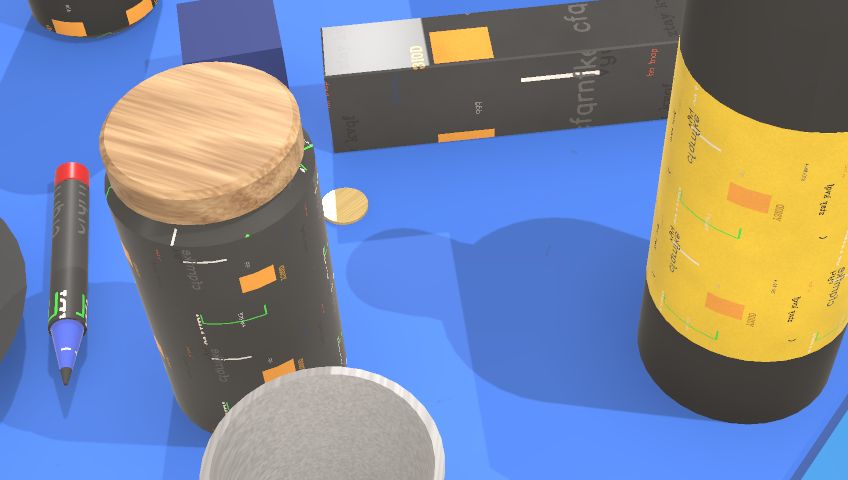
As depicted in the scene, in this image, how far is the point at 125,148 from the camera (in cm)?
37.2

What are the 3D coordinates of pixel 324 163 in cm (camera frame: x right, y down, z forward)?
(-4.6, -3.6, 55.8)

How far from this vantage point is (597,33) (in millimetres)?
539

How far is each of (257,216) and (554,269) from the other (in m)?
0.174

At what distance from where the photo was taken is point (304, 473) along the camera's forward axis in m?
0.409

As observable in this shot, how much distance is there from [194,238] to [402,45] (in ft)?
0.655

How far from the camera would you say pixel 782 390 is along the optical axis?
439 millimetres

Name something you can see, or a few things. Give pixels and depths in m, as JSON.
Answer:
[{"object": "marker", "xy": [69, 264], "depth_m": 0.503}, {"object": "coin", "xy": [345, 206], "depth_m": 0.537}]

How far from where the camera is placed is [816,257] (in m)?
0.383

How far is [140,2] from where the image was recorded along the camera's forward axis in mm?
623

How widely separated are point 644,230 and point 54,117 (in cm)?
29.0

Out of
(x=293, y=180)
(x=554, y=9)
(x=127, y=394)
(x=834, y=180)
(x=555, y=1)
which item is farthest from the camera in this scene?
(x=555, y=1)

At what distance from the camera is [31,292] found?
0.514 m

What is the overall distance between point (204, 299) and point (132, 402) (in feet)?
0.344

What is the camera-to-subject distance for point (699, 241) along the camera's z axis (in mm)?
396

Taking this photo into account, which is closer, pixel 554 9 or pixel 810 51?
pixel 810 51

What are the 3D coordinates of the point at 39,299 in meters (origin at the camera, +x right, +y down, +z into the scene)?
(-0.163, 0.025, 0.511)
